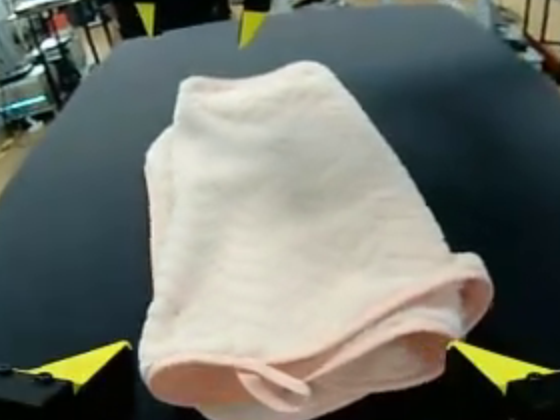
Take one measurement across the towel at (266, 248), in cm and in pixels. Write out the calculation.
Real size ≈ 17.7 cm
Endpoints: (151, 265), (438, 224)
Size in pixels = √((438 − 151)² + (265 − 224)²) = 290 px
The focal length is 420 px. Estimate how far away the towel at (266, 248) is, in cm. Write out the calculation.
Depth = focal length × real size / size in pixels = 420 × 17.7 / 290 = 25.6 cm
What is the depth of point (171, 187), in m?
0.313
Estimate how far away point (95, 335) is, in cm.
25.6
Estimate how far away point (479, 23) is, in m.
0.643
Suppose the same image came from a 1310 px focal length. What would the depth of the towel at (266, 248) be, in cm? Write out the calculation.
Depth = focal length × real size / size in pixels = 1310 × 17.7 / 290 = 80.0 cm
